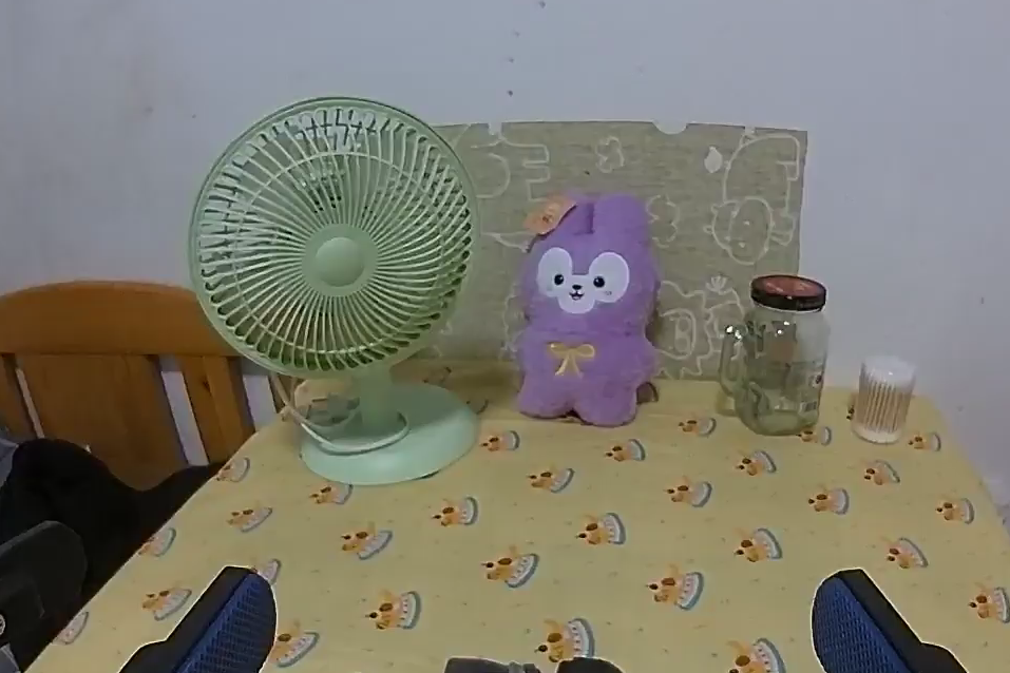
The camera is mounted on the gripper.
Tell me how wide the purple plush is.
0.121 m

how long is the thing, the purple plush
0.221 m

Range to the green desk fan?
0.412 m

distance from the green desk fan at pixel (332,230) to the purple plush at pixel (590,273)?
0.266 m

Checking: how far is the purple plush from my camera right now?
0.602 m

